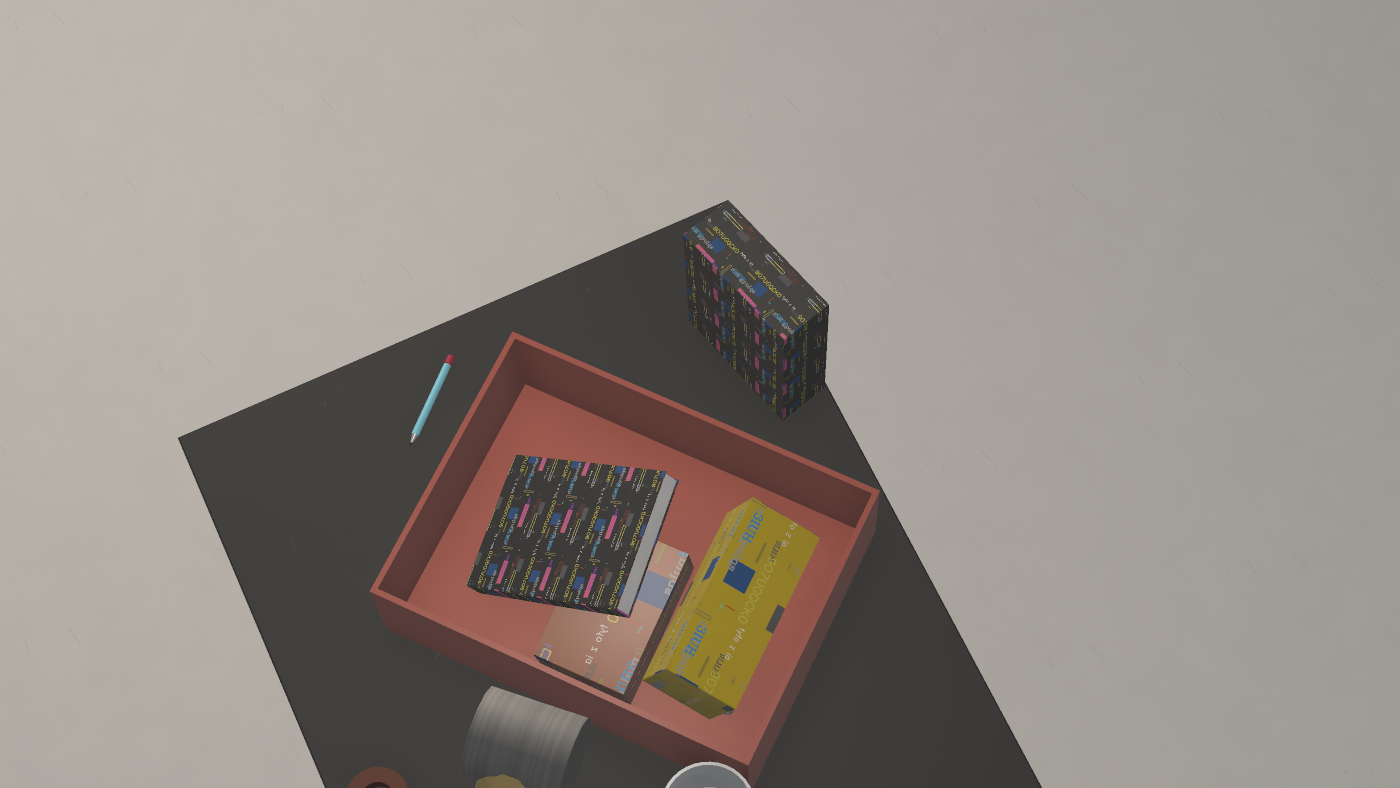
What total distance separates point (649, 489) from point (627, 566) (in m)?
0.079

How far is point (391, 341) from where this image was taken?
12.101 ft

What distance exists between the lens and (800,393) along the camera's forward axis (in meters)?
2.593

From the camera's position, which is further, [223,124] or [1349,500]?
[223,124]

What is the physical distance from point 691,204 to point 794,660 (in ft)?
4.812

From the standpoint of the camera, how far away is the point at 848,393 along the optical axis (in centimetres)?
364.0

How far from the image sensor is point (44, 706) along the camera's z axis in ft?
11.449

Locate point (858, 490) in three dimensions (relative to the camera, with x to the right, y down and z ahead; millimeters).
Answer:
(154, 94, 2472)

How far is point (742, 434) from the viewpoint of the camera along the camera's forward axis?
8.164ft

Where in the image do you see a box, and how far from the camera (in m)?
(756, 309), 2.445 m

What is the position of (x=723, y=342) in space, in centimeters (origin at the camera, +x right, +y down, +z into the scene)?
(2.4, -5.3, 261.2)

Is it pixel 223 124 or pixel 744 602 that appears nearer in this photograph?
pixel 744 602

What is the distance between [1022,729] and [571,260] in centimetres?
94.6

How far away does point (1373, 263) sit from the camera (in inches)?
145.62

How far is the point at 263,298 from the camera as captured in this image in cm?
372.0

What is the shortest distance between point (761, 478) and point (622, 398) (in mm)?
163

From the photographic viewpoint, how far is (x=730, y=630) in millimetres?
2383

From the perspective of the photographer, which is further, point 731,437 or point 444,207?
point 444,207

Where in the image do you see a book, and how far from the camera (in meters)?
(573,534), 2.451 meters
